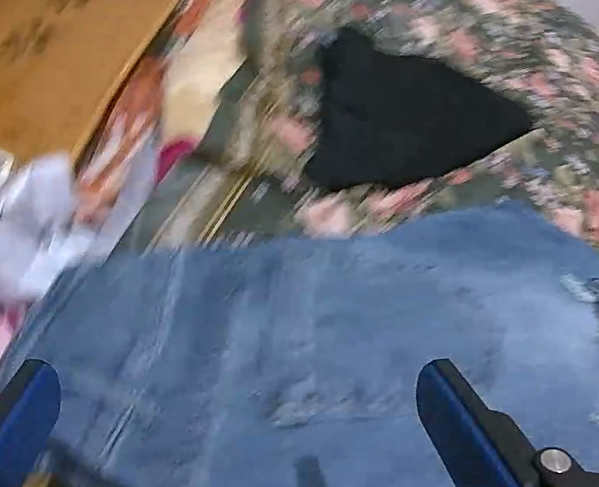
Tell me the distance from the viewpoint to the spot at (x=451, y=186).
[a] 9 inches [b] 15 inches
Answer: [b]
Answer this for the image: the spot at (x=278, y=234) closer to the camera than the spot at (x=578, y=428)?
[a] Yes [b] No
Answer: [b]
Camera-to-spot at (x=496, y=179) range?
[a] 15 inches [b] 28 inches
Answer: [a]
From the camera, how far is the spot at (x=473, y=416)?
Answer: 3 inches
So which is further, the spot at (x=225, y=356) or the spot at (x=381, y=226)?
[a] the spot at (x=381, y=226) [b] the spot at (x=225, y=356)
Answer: [a]
